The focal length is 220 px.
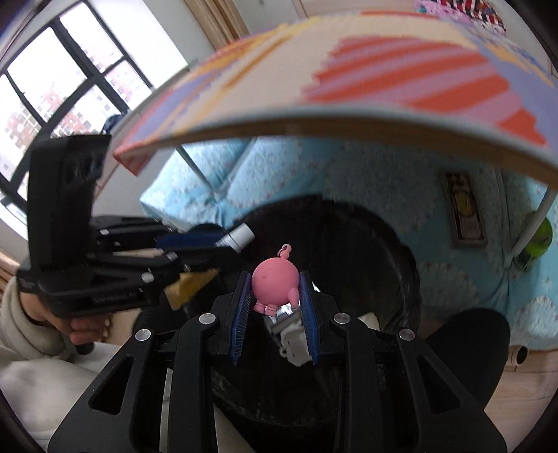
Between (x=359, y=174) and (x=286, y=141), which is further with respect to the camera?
(x=286, y=141)

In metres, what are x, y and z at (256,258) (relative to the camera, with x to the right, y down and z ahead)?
(-0.029, 0.040, 0.281)

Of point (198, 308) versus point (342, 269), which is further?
point (342, 269)

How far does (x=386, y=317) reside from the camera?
0.178 meters

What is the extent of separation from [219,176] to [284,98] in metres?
0.488

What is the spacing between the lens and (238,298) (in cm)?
9.2

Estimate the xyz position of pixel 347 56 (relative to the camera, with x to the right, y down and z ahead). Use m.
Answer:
(0.063, -0.158, 0.142)

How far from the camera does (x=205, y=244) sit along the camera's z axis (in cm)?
16.7

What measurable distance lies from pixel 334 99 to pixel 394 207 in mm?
277

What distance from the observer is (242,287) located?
10.3 centimetres

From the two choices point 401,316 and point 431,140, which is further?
point 401,316

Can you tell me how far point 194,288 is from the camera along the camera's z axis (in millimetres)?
163

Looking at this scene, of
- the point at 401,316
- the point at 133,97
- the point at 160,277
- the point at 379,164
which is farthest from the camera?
the point at 133,97

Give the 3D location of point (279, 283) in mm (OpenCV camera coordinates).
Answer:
(1, 29, 111)

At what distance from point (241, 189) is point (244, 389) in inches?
17.04

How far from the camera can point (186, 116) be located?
0.205 meters

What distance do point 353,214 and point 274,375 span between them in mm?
233

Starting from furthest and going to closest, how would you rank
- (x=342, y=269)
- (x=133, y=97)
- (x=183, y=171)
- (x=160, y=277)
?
(x=133, y=97) → (x=183, y=171) → (x=342, y=269) → (x=160, y=277)

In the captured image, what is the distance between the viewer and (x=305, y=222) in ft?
0.727

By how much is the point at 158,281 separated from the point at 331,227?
0.162 meters

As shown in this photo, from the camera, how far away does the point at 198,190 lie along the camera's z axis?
596mm

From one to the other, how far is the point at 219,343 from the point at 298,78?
0.607 ft

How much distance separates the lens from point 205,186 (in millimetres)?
500
